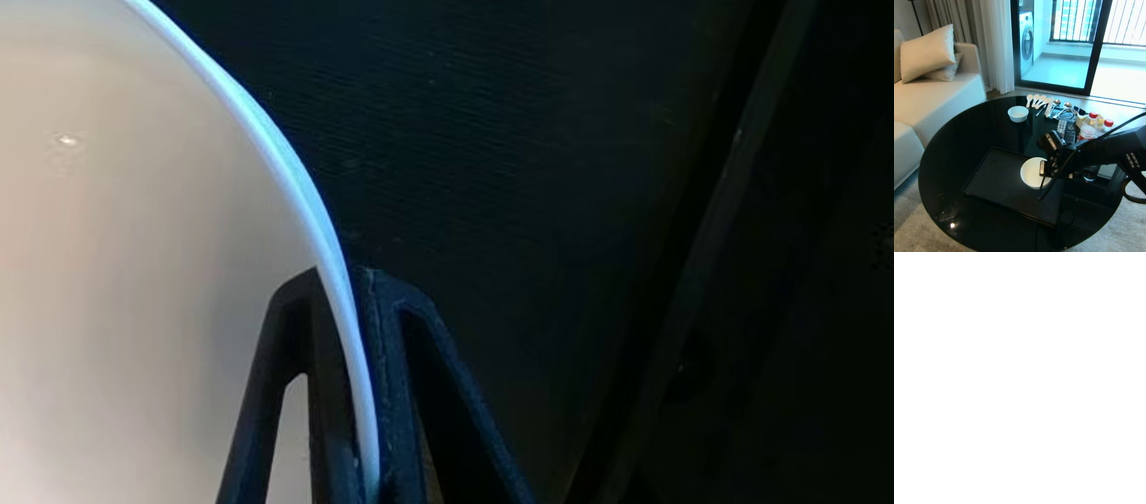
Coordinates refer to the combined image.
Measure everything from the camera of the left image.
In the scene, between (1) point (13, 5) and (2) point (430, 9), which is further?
(2) point (430, 9)

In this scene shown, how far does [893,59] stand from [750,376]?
61 millimetres

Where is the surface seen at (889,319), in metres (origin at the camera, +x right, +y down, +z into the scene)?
(0.080, 0.013, 0.186)

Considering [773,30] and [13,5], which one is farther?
[773,30]

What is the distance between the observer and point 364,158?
0.173 meters

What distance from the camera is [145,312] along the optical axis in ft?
0.510

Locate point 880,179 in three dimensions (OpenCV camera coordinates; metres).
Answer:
(0.076, -0.012, 0.184)

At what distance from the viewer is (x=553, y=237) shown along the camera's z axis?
0.571ft

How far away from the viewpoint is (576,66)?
171mm

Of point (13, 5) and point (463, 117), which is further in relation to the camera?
point (463, 117)

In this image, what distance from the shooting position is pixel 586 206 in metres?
0.174

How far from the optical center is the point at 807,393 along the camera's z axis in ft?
0.613

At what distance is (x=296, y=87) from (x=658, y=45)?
64 millimetres

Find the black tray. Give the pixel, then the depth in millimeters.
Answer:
(574, 25), 170 millimeters

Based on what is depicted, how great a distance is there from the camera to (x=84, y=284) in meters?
0.154

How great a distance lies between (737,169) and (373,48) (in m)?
0.067

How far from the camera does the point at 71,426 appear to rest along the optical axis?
15.8 centimetres

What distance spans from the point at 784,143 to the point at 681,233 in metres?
0.026
